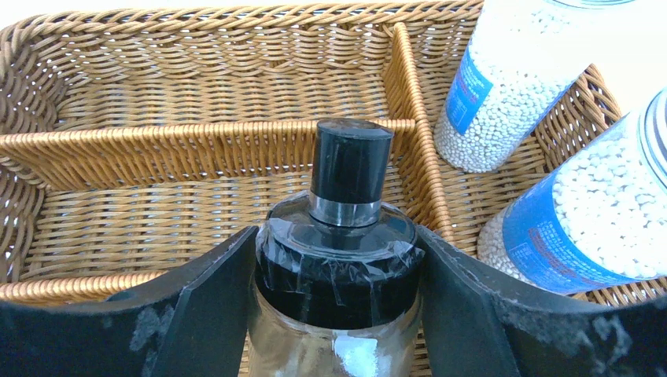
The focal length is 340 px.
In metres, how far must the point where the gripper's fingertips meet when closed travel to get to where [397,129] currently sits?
0.091

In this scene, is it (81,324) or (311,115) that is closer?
(81,324)

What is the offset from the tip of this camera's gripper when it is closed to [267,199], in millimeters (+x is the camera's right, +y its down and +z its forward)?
(-48, -13, 90)

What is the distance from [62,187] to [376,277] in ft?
0.782

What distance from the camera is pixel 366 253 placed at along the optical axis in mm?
101

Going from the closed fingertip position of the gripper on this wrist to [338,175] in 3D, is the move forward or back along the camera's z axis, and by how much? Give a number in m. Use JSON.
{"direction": "back", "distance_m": 0.050}

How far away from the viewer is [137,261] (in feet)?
0.718

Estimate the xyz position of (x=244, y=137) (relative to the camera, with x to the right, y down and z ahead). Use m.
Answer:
(-0.056, -0.034, 0.206)

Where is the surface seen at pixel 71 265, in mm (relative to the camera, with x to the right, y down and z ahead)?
(-170, 47, 215)

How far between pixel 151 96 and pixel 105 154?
80 millimetres

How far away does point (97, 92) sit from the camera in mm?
266

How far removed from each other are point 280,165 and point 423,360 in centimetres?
15.4

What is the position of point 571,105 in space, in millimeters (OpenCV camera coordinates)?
(165, -61, 237)

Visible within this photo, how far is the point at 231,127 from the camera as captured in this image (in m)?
0.201

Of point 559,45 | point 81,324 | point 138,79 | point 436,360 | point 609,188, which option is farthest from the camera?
point 138,79

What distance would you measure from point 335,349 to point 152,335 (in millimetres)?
56

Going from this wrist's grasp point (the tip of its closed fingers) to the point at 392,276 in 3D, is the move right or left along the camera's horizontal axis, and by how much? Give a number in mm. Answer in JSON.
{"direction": "right", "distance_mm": 17}

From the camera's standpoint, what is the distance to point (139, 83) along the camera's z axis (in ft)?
0.895

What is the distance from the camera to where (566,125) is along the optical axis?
24.1 centimetres

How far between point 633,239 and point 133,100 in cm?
32.0

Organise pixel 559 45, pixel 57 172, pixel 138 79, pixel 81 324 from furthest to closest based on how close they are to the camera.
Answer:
1. pixel 138 79
2. pixel 57 172
3. pixel 559 45
4. pixel 81 324

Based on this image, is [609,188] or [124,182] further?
[124,182]

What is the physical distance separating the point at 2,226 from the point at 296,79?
21.8 cm

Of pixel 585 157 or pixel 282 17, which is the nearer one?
pixel 585 157

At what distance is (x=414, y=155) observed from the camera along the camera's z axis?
21.7 centimetres

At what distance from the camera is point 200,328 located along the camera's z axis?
0.079 meters

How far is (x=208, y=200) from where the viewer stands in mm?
238
